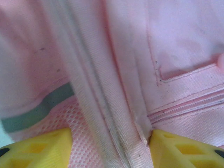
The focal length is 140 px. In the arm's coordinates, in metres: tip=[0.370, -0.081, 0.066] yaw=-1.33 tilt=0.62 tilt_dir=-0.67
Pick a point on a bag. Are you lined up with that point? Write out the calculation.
Bag: at (175, 52)
Going straight down, the gripper lands at: (110, 135)
Error right in the image ~ 0.042 m
Error up in the image ~ 0.057 m
Image right, in the arm's axes = (cos(yaw), sin(yaw)) = (cos(-1.33), sin(-1.33)) = (0.238, -0.971)
Image up, in the arm's axes = (-sin(yaw), cos(yaw)) = (0.971, 0.238)
Move = error right * image right + error up * image up = 0.042 * (0.238, -0.971) + 0.057 * (0.971, 0.238) = (0.065, -0.027) m
Target = tip + move = (0.370, -0.081) + (0.065, -0.027) = (0.435, -0.108) m
Distance to move = sqrt(0.065**2 + (-0.027)**2) = 0.070 m
Lined up (within 0.02 m)? 0.070 >= 0.02, so no
